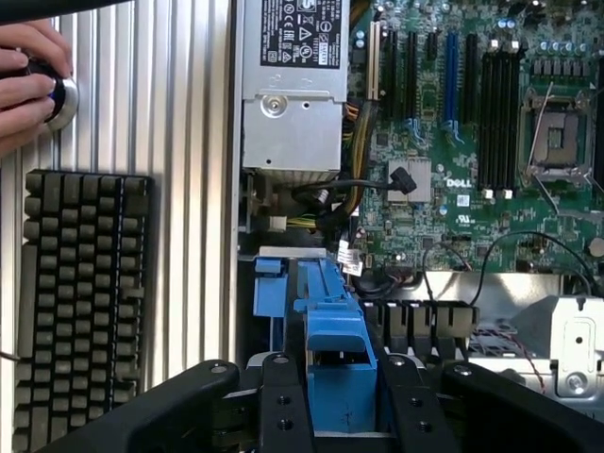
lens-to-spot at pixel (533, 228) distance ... 395 millimetres
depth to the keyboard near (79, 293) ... 370 millimetres
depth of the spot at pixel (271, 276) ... 252 millimetres
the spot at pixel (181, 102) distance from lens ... 400 millimetres
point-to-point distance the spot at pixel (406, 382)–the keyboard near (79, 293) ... 372 millimetres
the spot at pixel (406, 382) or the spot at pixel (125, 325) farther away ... the spot at pixel (125, 325)
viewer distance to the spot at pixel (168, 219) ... 402 millimetres
